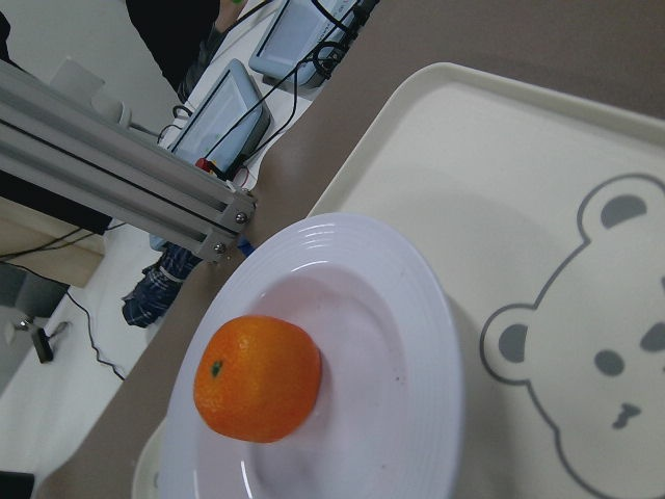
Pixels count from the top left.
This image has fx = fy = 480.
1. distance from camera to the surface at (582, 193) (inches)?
About 8.4 in.
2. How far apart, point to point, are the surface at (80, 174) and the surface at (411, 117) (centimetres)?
About 23.5 cm.
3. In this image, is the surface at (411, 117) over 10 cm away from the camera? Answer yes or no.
Yes.
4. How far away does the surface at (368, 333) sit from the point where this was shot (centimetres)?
About 27.0 cm.
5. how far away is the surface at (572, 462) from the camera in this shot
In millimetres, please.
About 177 mm.
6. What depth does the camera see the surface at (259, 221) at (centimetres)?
About 40.3 cm.
